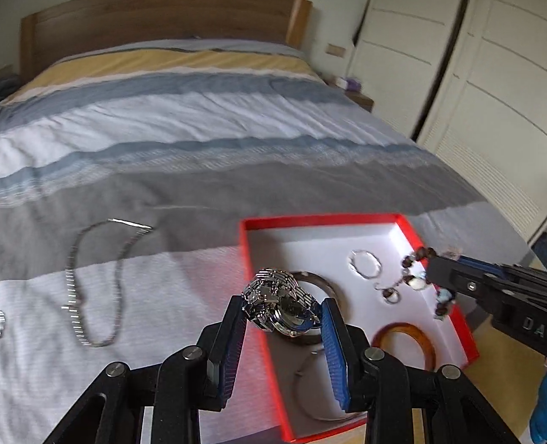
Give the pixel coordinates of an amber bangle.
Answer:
(404, 336)

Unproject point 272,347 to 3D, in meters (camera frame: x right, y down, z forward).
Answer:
(-0.002, 0.105, 0.201)

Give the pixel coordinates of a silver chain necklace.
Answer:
[78,283]

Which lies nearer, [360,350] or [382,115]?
[360,350]

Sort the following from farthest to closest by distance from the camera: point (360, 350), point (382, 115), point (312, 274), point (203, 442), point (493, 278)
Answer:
1. point (382, 115)
2. point (312, 274)
3. point (203, 442)
4. point (493, 278)
5. point (360, 350)

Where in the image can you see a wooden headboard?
(159, 17)

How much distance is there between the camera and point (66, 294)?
0.606 feet

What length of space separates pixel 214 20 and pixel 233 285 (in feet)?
5.215

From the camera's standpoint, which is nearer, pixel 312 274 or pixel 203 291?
pixel 203 291

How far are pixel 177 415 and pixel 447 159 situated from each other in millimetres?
1580

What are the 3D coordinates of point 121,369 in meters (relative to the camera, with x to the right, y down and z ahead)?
(-0.050, 0.046, 0.063)

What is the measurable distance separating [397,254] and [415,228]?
0.278 ft

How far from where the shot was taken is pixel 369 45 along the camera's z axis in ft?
4.967

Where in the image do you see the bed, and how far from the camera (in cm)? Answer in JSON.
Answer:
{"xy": [176, 126], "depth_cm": 47.4}

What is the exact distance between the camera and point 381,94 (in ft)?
5.068

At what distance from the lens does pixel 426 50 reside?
3.652 ft

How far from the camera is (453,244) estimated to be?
34.8cm

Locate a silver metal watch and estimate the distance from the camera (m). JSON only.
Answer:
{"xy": [277, 301], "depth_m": 0.112}

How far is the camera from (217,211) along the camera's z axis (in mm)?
307

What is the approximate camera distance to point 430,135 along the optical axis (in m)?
1.282

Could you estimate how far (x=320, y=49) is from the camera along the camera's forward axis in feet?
5.212

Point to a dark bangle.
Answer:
(319, 280)

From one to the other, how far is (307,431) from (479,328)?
0.253 m
